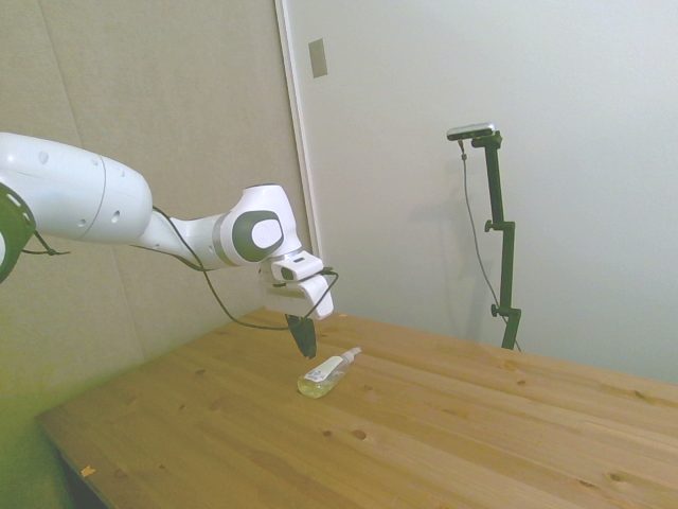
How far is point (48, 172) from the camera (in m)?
0.44
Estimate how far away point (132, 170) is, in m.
0.53
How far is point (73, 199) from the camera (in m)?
0.46
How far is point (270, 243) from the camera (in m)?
0.71
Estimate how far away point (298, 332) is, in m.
0.83
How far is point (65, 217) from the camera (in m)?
0.46
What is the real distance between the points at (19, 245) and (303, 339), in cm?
52.1
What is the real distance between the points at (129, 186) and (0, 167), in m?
0.12
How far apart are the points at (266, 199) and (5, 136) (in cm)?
37.6
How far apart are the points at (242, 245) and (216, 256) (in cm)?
6.1
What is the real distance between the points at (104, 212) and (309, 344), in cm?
46.0
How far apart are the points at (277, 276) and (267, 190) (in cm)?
15.5
